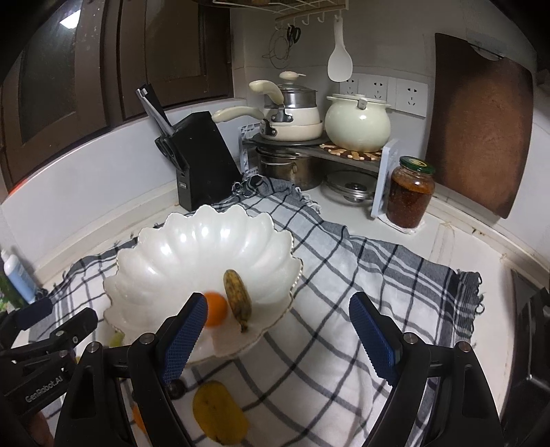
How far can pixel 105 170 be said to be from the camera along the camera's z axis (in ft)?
1.185

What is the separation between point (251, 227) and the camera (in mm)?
356

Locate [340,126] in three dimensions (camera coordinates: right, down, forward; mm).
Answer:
(136, -242, 408)

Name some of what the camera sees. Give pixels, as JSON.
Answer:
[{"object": "brown cutting board", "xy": [478, 130]}, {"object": "yellow fruit", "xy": [220, 416]}]

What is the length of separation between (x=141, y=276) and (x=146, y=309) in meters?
0.061

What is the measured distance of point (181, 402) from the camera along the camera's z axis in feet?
0.558

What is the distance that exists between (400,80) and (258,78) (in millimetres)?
421

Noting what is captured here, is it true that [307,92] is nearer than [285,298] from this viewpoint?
No

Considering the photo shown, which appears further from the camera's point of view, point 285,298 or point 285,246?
point 285,246

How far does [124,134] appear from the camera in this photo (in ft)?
1.182

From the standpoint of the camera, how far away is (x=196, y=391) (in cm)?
16.9

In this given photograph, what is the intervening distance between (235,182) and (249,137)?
148 millimetres

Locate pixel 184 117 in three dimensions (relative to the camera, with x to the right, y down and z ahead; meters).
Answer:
(-0.251, -0.319, 0.461)

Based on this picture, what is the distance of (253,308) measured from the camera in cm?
26.8

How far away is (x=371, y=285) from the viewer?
0.301m

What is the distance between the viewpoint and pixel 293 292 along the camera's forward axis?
230 millimetres

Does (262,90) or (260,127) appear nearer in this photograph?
(262,90)
